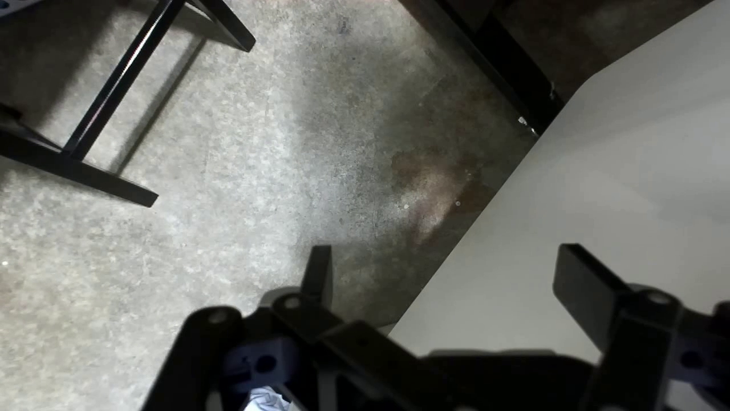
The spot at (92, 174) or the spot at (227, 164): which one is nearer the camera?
spot at (92, 174)
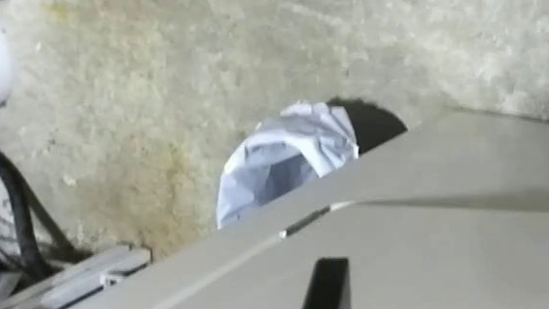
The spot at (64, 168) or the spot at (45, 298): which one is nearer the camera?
spot at (45, 298)
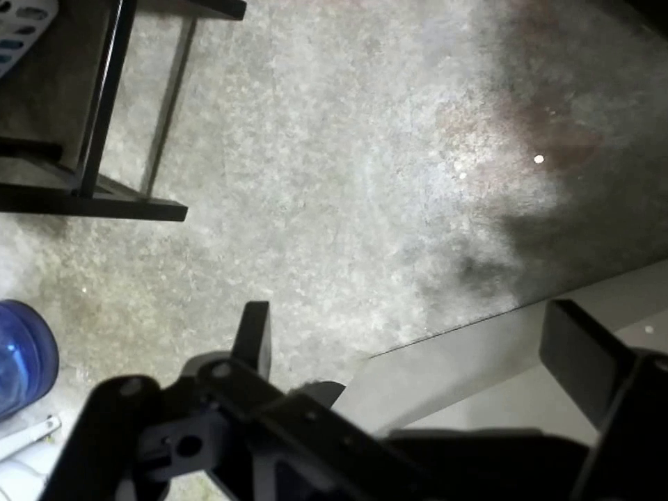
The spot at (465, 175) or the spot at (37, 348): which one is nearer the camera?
spot at (465, 175)
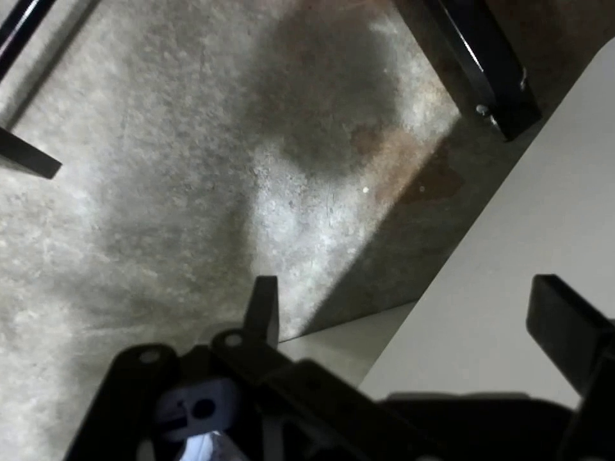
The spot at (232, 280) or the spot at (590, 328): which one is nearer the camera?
spot at (590, 328)
